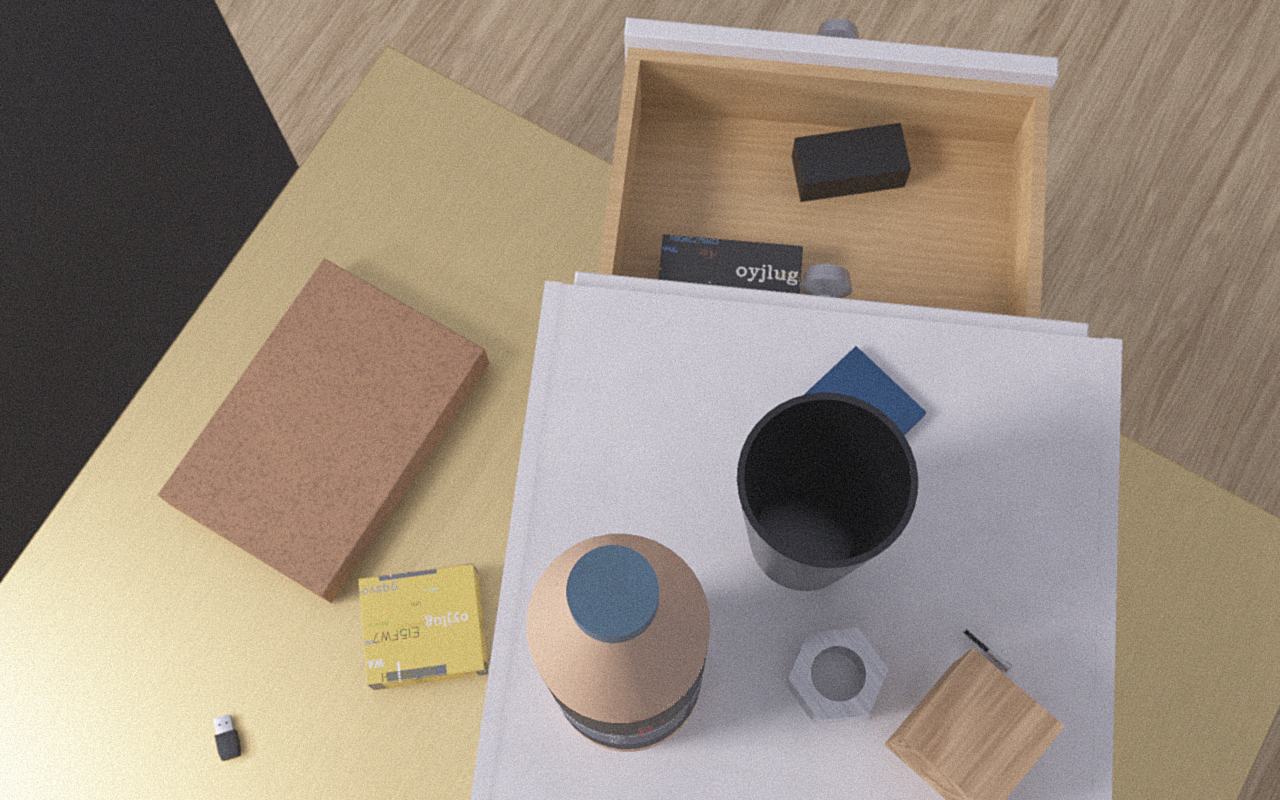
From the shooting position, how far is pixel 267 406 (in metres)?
1.169

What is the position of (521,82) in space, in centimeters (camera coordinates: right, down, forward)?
(-18.1, -48.5, 233.6)

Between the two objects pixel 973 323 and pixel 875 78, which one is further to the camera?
pixel 875 78

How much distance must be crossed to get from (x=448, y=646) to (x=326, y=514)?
136mm

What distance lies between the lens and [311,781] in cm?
111.8

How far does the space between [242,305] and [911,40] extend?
141.9cm

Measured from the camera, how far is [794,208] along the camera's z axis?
0.952m

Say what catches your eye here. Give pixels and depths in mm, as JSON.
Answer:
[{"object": "box", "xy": [422, 627], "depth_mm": 1123}]

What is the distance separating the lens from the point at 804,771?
68.2 cm

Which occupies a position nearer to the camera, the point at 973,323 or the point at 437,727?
the point at 973,323

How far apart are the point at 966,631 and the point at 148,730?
686mm

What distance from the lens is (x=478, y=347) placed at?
3.875 feet

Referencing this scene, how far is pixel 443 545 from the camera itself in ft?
3.838

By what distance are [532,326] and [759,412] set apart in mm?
515

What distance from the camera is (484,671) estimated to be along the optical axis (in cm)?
112.2

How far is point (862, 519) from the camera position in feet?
2.266

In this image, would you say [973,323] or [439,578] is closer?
[973,323]

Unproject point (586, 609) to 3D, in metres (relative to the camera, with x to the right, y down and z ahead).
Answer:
(-0.017, 0.067, 0.490)
